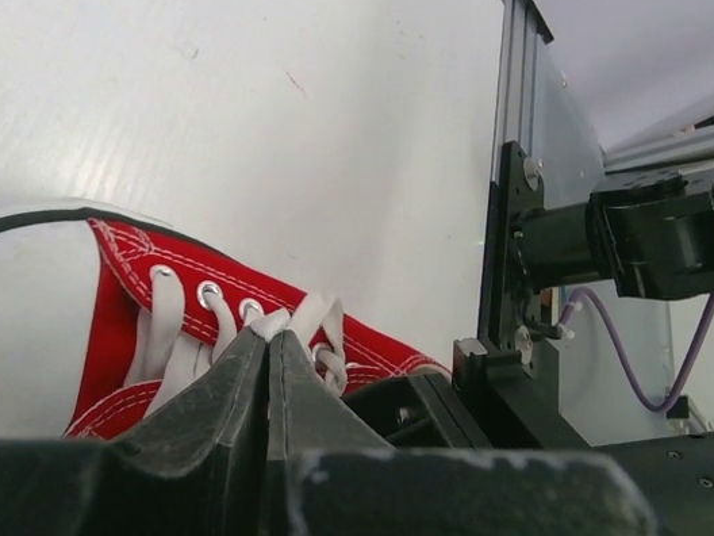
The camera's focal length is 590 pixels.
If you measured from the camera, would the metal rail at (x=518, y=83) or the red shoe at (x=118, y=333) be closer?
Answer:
red shoe
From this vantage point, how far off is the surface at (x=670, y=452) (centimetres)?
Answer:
15
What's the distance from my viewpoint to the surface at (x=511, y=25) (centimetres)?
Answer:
60
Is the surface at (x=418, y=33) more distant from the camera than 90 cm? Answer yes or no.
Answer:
no
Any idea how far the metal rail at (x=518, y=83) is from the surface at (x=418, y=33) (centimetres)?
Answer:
19
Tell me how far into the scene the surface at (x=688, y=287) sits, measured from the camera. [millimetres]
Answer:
398
